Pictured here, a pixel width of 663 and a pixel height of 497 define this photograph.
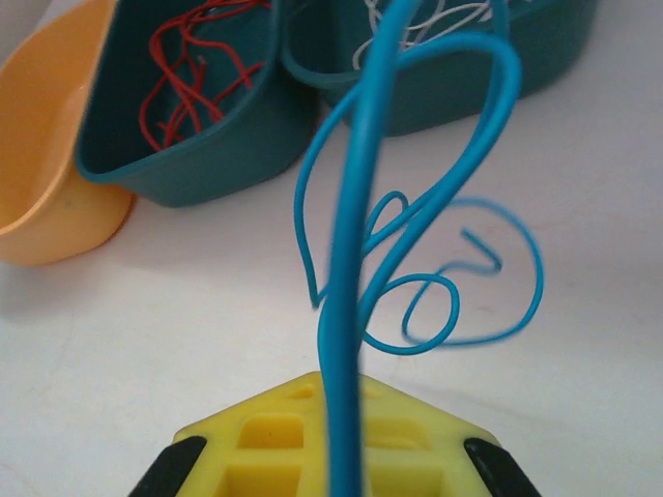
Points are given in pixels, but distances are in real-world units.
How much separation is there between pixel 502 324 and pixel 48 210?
0.28 m

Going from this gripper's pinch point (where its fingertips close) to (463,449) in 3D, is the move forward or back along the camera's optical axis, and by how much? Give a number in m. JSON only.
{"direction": "back", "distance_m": 0.033}

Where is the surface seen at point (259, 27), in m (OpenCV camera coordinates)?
(-0.059, -0.187, 0.342)

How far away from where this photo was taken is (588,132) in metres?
0.20

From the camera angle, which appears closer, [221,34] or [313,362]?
[313,362]

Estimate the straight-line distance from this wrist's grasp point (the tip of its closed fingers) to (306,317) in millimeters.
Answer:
130

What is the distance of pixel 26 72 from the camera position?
409mm

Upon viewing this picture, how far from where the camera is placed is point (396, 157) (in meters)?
0.24

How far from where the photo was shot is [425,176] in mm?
224

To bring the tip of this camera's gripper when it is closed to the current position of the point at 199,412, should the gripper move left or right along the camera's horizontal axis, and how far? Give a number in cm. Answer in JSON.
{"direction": "left", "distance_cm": 7.5}

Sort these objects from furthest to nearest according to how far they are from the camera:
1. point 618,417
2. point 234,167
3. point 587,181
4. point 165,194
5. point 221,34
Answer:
point 221,34
point 165,194
point 234,167
point 587,181
point 618,417

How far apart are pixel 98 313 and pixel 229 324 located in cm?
12.4

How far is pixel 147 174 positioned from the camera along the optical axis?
23.7 centimetres

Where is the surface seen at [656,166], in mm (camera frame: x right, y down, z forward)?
(144, -36, 177)

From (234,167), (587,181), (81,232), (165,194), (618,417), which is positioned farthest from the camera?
(81,232)

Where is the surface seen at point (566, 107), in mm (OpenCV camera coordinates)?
(120, -72, 205)

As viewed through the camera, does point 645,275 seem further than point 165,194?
No

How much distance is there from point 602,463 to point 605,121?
0.15 metres

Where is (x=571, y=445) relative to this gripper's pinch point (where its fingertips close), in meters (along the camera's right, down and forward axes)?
(0.091, 0.041, 0.059)

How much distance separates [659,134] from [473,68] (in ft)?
0.29

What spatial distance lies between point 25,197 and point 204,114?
0.21 metres

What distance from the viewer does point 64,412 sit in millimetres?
275

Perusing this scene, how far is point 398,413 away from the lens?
0.236 ft

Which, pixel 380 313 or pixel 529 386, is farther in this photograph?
pixel 380 313

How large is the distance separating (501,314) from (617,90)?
12.5 cm

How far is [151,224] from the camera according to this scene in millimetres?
312

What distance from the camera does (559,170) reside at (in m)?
0.19
